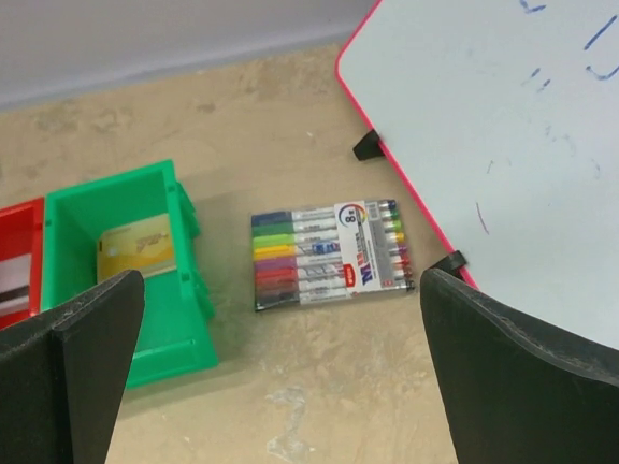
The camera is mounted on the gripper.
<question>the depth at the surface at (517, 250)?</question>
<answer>approx. 35.6 centimetres</answer>
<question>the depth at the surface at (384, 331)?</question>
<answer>approx. 39.7 centimetres</answer>
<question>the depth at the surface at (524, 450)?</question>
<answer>approx. 8.8 centimetres</answer>
